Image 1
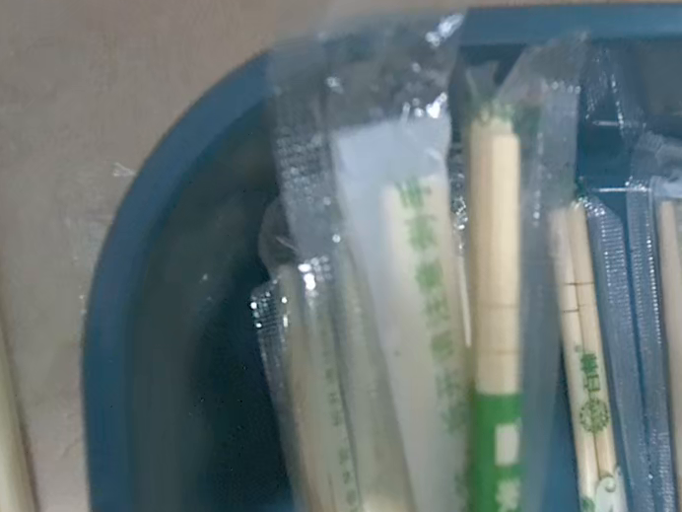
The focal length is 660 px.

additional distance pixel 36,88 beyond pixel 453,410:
3.1 inches
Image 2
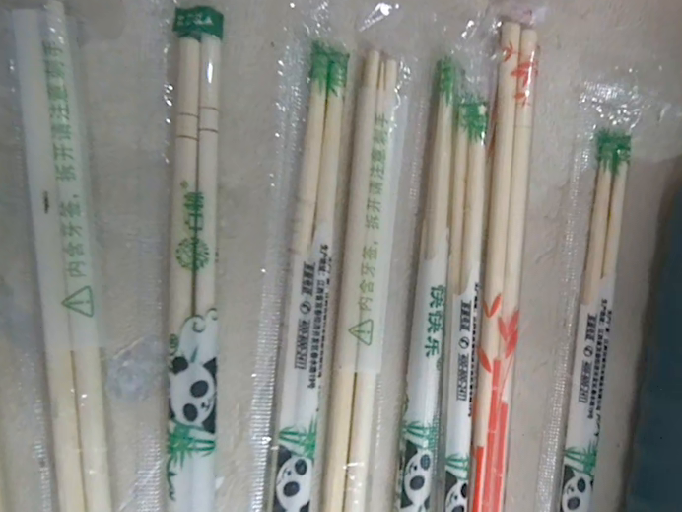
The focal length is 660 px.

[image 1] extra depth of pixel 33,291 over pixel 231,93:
2.5 inches
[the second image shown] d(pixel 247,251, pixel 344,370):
1.5 inches
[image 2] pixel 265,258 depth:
7.4 inches
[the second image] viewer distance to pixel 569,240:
8.0 inches
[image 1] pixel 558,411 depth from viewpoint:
5.8 inches
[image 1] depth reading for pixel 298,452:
5.6 inches
